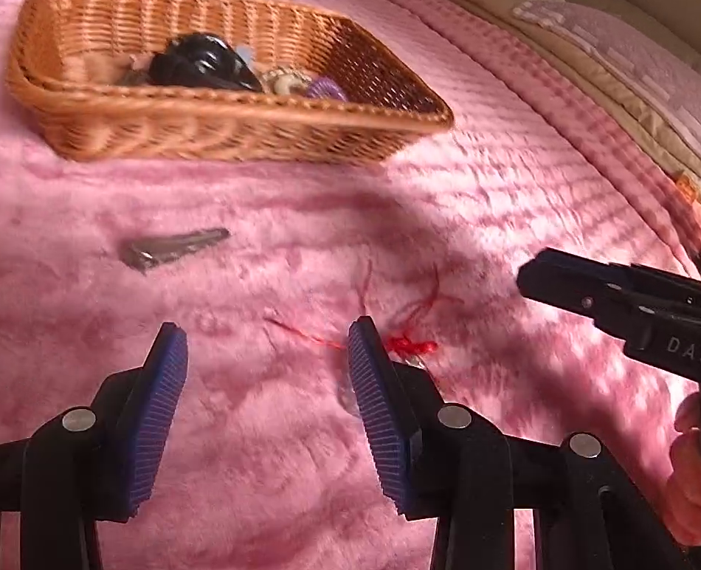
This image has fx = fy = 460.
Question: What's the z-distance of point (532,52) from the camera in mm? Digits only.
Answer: 845

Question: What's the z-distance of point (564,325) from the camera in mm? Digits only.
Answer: 300

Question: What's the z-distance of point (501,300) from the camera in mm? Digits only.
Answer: 285

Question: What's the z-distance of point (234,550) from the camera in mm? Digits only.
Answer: 132

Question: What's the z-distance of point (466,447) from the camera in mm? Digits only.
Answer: 77

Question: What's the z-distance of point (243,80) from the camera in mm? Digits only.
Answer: 258

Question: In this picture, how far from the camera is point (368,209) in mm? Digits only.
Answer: 291

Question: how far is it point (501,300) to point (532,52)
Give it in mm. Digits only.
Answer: 812

